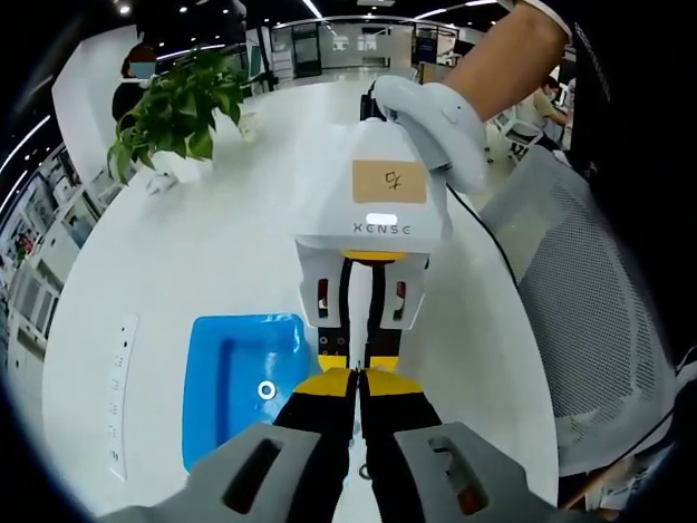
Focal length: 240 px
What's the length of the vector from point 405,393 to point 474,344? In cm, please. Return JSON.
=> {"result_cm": 19.1}
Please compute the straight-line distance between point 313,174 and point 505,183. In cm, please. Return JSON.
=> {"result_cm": 34.4}
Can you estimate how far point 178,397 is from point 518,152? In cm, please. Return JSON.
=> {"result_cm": 273.2}
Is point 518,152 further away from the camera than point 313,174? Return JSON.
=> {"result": true}
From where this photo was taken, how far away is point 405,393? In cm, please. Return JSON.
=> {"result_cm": 7.8}
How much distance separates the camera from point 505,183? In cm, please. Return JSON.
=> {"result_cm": 29.5}
